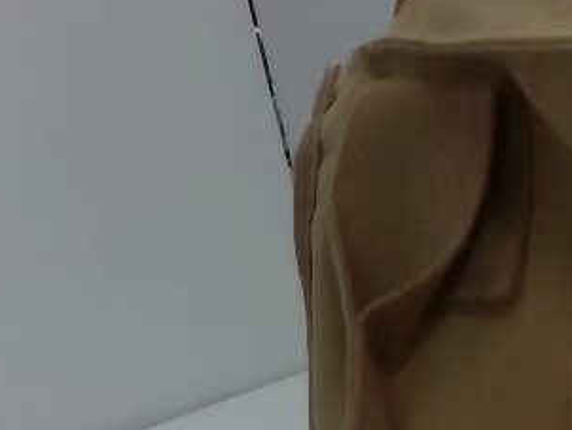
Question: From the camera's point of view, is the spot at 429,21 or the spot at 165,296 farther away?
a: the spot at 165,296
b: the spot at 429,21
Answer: a

